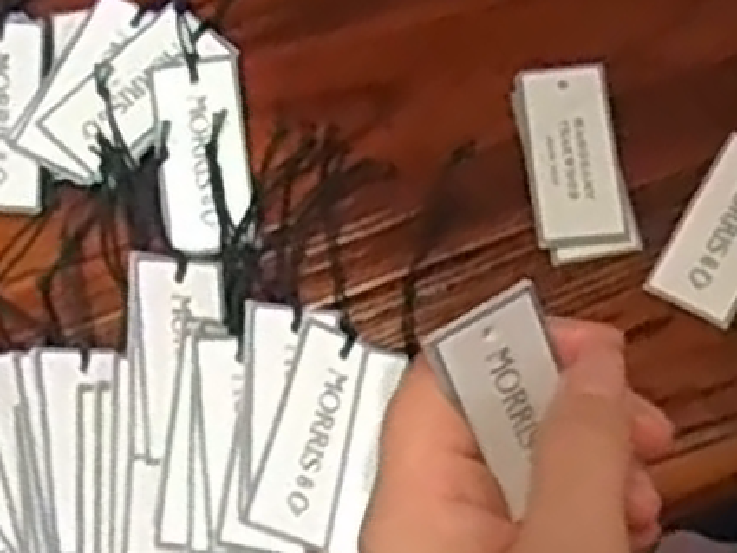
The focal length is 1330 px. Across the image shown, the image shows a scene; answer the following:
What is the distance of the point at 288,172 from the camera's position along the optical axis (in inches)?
15.31

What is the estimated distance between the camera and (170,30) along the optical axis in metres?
0.403

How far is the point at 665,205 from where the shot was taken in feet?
1.241

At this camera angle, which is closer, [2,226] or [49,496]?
[49,496]

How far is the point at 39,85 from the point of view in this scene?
0.403 meters

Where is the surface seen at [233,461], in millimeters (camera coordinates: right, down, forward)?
(-35, 48, 342)

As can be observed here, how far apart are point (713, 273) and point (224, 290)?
136mm

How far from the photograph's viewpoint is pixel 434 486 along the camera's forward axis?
271 millimetres

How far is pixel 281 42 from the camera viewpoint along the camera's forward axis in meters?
0.416

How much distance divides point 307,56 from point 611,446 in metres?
0.192

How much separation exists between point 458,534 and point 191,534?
9.5 centimetres

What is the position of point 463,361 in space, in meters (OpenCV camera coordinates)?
(0.020, 0.018, 0.281)

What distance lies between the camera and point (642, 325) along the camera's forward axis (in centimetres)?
36.4

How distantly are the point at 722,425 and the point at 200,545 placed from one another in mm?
140

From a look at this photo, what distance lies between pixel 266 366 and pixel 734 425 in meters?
0.126

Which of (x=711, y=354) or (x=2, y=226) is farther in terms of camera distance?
(x=2, y=226)

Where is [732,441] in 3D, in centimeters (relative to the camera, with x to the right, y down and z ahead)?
(9.7, 4.4, 34.8)

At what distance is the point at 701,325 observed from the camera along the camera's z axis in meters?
0.361

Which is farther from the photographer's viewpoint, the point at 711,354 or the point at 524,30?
the point at 524,30

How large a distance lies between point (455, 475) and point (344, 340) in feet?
0.301

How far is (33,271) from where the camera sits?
0.391 m
